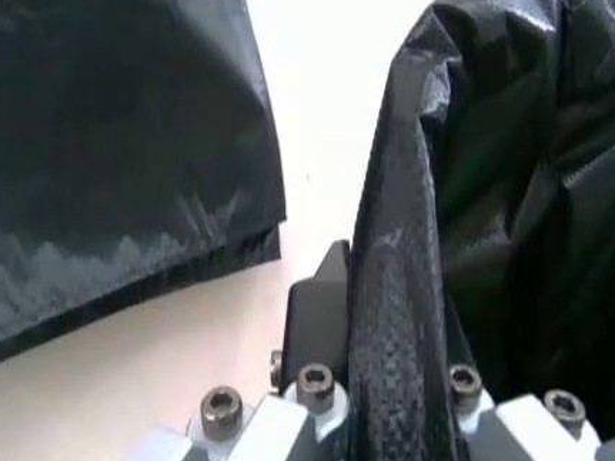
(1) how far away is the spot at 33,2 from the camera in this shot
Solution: 31.0 centimetres
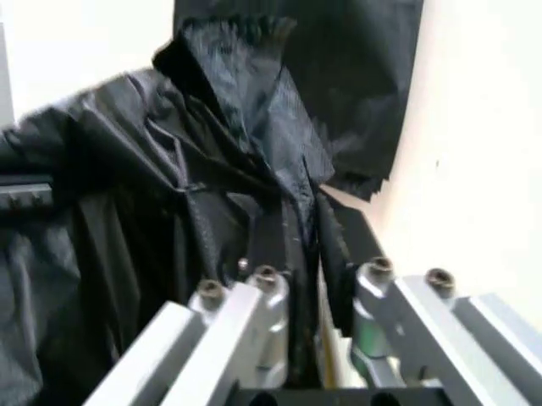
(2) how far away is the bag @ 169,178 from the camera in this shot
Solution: 14.7 centimetres
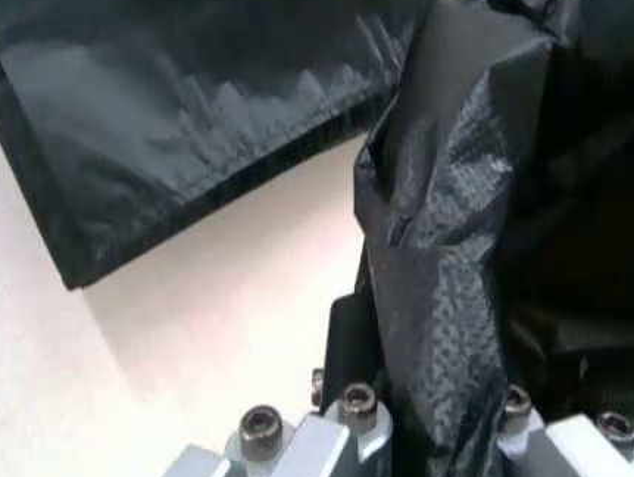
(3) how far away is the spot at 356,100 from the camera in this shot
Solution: 32.6 centimetres
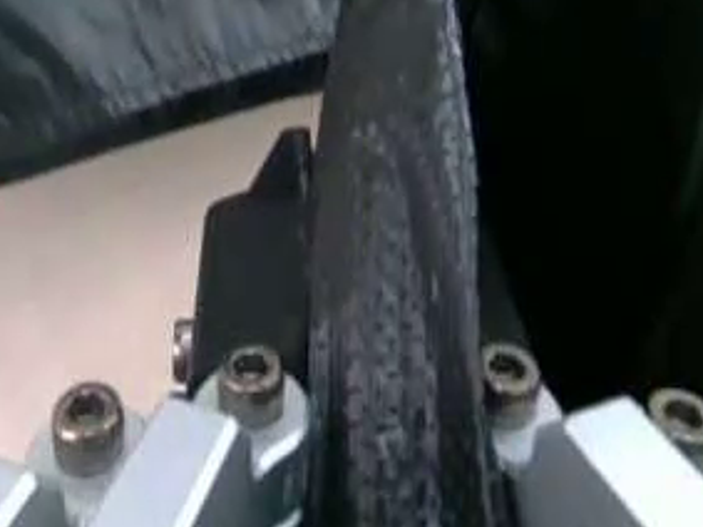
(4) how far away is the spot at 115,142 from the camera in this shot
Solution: 29.0 centimetres
